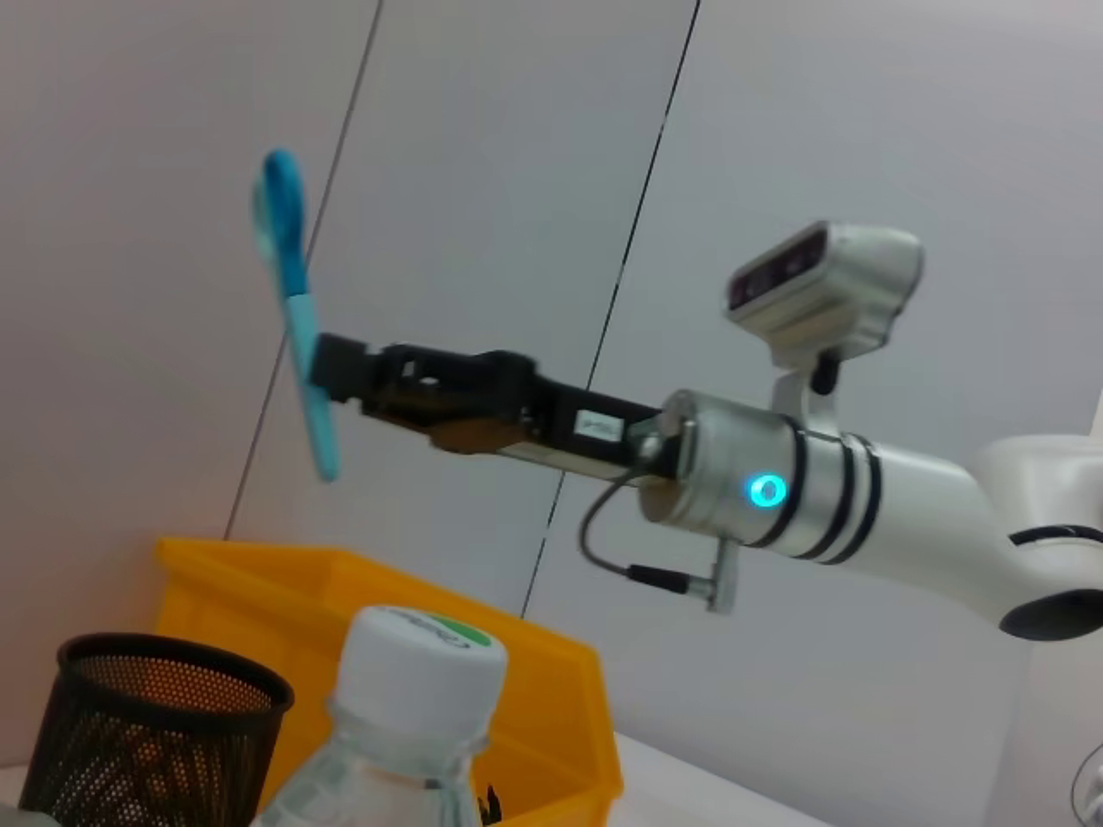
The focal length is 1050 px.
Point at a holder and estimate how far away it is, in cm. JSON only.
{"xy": [164, 726], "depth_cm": 33.5}
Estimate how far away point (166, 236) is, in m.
0.50
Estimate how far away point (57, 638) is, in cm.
50.5
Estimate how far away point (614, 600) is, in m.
0.93
